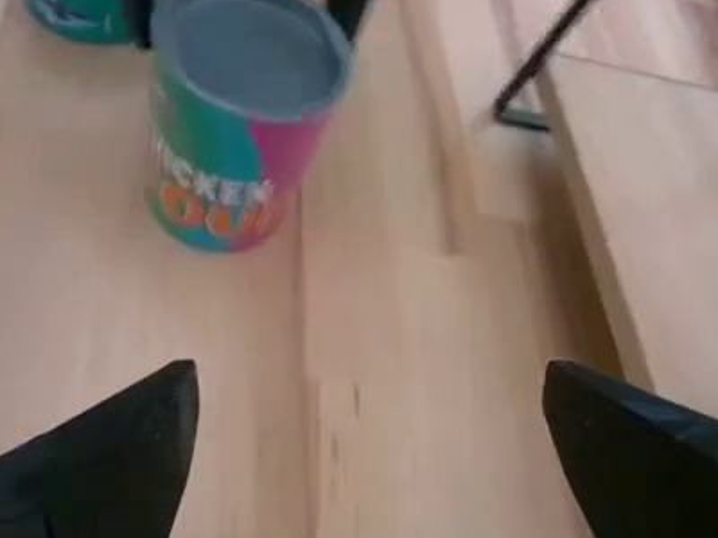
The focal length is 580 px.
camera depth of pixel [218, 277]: 23.4 cm.
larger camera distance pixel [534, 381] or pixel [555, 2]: Pixel [555, 2].
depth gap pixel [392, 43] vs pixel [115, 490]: 26.9 cm.
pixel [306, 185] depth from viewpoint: 27.1 cm.
